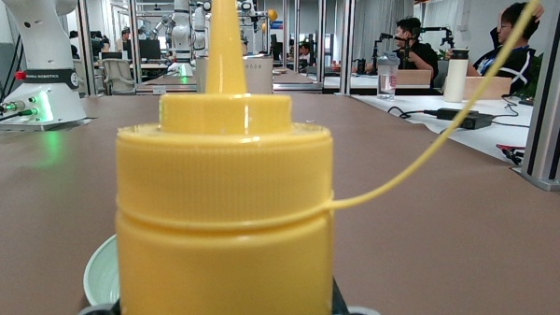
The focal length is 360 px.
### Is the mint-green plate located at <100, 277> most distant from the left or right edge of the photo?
right

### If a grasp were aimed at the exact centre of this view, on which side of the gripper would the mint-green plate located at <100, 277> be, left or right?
left

